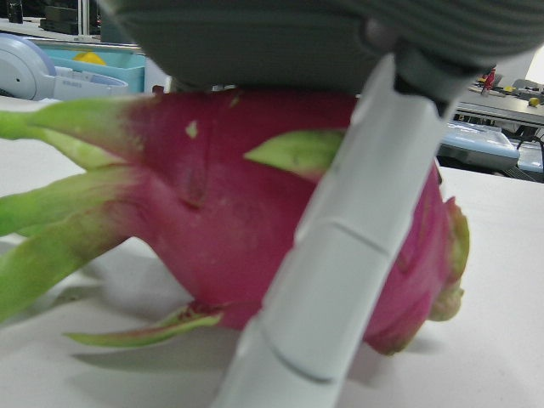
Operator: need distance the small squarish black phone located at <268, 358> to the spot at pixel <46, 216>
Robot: I can't see the small squarish black phone here.
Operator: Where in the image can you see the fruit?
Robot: <204, 230>
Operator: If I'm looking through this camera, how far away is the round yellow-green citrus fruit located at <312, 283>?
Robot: No round yellow-green citrus fruit in view, so I can't say.
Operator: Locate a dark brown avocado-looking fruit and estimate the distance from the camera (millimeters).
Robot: I don't see any dark brown avocado-looking fruit in this image.
